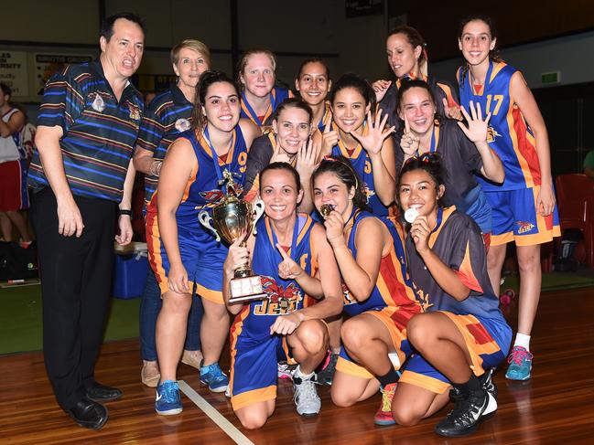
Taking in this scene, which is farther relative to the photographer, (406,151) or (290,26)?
(290,26)

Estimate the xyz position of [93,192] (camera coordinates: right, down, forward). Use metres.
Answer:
(-0.88, -0.13, 2.95)

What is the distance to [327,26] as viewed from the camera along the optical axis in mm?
14477

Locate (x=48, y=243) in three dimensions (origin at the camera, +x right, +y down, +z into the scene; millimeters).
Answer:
(-1046, 88, 2863)

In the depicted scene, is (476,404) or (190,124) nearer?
(476,404)

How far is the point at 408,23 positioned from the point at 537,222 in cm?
942

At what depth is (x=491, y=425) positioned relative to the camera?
291 cm

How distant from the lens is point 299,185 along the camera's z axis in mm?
3070

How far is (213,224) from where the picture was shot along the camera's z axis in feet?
9.86

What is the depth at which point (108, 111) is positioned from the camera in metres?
2.96

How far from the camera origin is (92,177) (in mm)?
2934

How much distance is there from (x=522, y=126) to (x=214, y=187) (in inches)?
63.9

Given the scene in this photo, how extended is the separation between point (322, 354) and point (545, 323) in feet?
7.34

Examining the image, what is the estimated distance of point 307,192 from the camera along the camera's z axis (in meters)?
3.37

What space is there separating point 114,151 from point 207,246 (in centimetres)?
67

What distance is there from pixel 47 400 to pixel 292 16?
39.6 ft

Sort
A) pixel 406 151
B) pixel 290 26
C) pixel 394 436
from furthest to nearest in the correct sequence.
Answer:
1. pixel 290 26
2. pixel 406 151
3. pixel 394 436

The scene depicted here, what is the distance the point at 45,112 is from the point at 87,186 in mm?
352

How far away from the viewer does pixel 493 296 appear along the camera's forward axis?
9.74 ft

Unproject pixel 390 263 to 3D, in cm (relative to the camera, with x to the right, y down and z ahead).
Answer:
(43, 19, 316)

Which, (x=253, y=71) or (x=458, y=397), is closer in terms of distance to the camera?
(x=458, y=397)

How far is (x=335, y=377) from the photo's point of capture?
3.23m

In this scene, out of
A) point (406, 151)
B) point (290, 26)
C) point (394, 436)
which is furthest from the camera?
point (290, 26)
